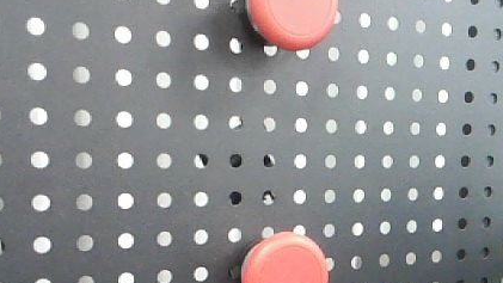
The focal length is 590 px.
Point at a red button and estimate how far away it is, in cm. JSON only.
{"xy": [283, 281], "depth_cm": 23.9}
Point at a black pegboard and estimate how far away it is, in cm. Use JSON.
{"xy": [79, 136], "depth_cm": 22.3}
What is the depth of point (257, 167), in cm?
25.4
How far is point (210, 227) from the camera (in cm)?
24.9
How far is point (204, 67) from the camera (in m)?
0.240
